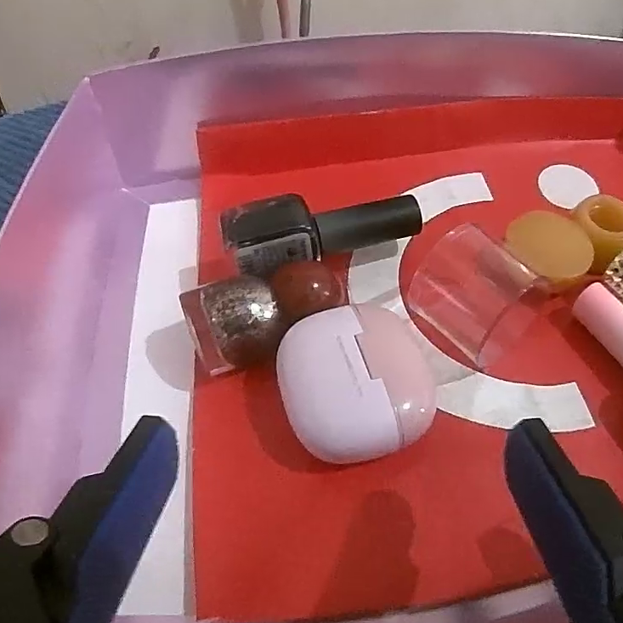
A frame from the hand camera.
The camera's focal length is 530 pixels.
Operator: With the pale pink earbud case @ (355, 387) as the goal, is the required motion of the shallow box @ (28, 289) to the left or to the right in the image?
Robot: right
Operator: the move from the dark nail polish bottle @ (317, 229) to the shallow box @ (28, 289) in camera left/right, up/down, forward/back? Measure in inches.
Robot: left by 3.6 inches, then down by 0.9 inches, then back by 1.7 inches
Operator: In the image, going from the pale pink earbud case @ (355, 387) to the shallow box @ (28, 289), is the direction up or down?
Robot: up
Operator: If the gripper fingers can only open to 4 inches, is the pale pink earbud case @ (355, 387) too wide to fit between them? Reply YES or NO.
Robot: NO
